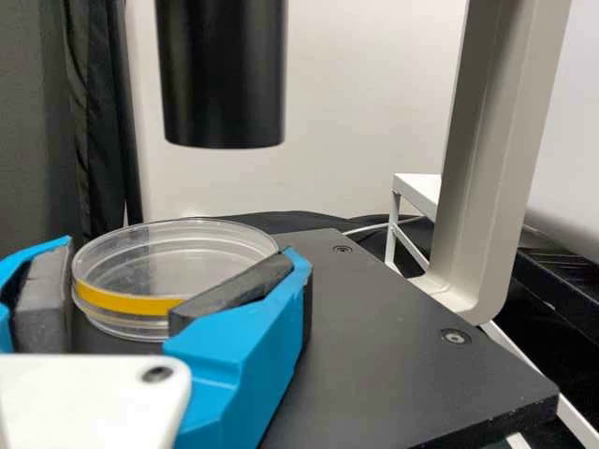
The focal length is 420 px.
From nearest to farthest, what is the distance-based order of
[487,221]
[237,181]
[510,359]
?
[510,359], [487,221], [237,181]

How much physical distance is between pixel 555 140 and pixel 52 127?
2.451 feet

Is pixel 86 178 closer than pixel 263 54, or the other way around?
pixel 263 54

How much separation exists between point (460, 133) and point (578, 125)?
4.67 inches

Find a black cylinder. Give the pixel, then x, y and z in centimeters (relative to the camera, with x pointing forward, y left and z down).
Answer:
[222, 74], at (13.1, 2.3, -4.5)

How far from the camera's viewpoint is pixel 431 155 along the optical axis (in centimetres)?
94.6

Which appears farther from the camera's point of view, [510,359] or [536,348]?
[536,348]

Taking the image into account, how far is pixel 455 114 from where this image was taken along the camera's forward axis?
222mm

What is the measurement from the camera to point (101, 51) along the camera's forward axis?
2.550 ft

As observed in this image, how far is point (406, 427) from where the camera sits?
0.130 m

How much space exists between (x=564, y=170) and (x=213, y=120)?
26.3 cm

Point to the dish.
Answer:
(169, 253)

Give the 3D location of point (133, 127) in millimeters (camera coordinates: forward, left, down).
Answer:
(829, 319, -183)

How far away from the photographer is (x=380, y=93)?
882 mm

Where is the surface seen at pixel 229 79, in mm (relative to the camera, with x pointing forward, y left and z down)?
(131, 21, -44)

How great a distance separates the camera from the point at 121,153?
0.835 m

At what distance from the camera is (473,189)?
0.721 ft

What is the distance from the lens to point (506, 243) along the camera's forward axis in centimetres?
21.8

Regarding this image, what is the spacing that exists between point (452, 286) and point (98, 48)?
78.2 cm
